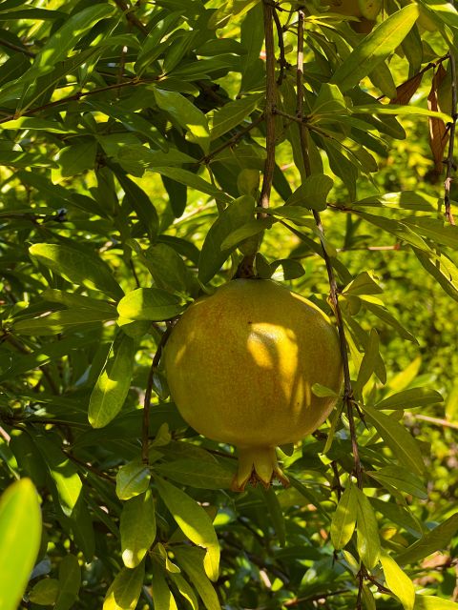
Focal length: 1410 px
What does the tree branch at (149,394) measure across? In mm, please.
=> About 3 mm across.
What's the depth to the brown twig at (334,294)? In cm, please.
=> Looks like 72.2 cm.
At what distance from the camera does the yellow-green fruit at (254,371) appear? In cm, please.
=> Looks like 66.4 cm.
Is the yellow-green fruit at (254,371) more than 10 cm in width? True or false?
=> False.
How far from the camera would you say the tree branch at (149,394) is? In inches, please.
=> Approximately 28.5 in.
